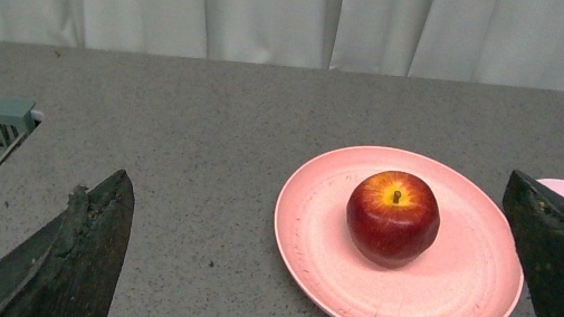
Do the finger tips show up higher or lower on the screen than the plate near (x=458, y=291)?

The finger tips are higher in the camera image.

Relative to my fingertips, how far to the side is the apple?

It comes to 3.6 inches right.

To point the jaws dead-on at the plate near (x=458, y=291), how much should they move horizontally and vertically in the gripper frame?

The gripper should go 6.1 inches right and 10.7 inches down.

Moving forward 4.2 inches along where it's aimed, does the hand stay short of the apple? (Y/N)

Y

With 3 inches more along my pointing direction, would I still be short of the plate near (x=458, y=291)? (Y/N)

Y

